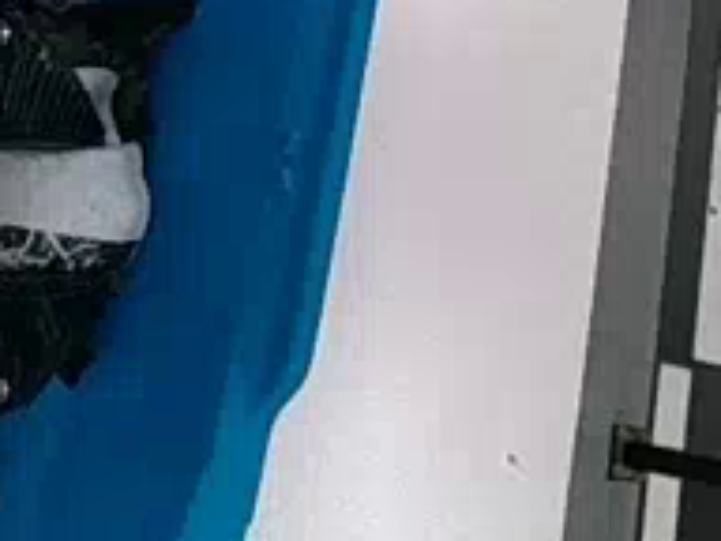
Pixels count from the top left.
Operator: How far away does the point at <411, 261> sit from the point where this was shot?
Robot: 27.7 cm
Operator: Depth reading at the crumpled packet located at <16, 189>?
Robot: 17.1 cm
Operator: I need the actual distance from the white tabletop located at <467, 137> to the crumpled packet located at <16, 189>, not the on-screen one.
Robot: 16.6 cm
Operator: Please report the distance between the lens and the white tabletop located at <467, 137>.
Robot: 29.1 cm
